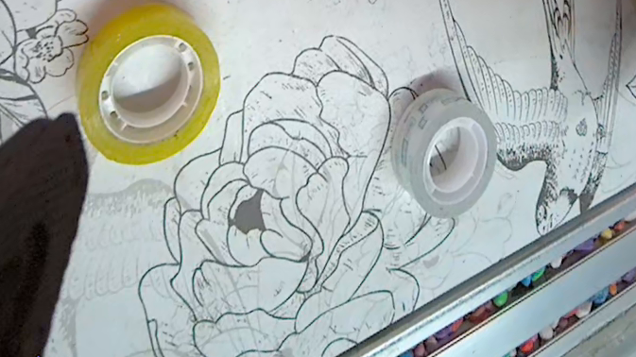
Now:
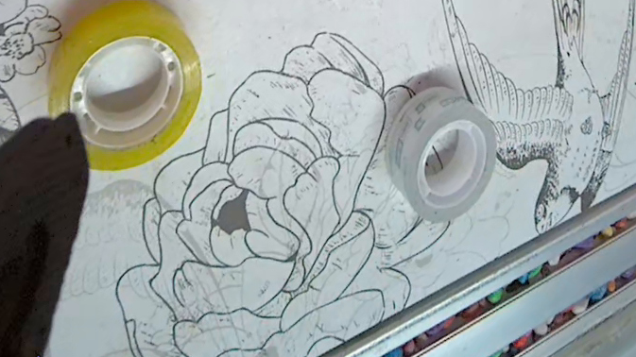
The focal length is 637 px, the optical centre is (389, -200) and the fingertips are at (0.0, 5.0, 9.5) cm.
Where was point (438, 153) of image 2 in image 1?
[442, 153]
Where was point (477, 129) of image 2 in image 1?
[478, 127]
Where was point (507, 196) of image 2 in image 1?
[509, 197]
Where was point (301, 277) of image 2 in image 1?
[314, 277]
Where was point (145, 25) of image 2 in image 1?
[166, 25]
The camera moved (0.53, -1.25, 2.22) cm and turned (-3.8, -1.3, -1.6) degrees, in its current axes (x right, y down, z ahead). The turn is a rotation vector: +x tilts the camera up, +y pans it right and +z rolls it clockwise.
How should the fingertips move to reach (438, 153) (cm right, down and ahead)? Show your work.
In image 1: (442, 153)
Lens distortion: small
With the camera's turn undone = (442, 153) rotated by (3.8, 1.3, 1.6) degrees = (446, 102)
Parallax in y = 102 - 153 = -51 px
Pixels from centre = 102 - (-200) = 302 px
Depth = (focal length · move down - pixels from centre · move ahead) / parallax = (637 · (-1.25) - 302 · 2.22) / (-51) = (-796.25 - 670.44) / (-51) = -1466.69 / (-51) = 28.8 cm
Right of the camera ≈ 2.2 cm
Down from the camera ≈ 15.0 cm
From the fingertips = (right, down, depth) - fingertips = (2.2, 15.0, 28.8) - (0.0, 5.0, 9.5) = (2.2, 10.0, 19.3) cm
Would the fingertips close on that exact spot? no
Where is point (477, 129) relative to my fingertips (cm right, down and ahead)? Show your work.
In image 1: (478, 127)
Lens distortion: small
With the camera's turn undone = (478, 127) rotated by (3.8, 1.3, 1.6) degrees = (481, 79)
Parallax in y = 79 - 129 = -50 px
Pixels from centre = 79 - (-200) = 279 px
Depth = (focal length · move down - pixels from centre · move ahead) / parallax = (637 · (-1.25) - 279 · 2.22) / (-50) = (-796.25 - 619.38) / (-50) = -1415.63 / (-50) = 28.3 cm
Right of the camera ≈ 3.9 cm
Down from the camera ≈ 13.8 cm
From the fingertips = (right, down, depth) - fingertips = (3.9, 13.8, 28.3) - (0.0, 5.0, 9.5) = (3.9, 8.8, 18.8) cm
Would the fingertips close on that exact spot? no
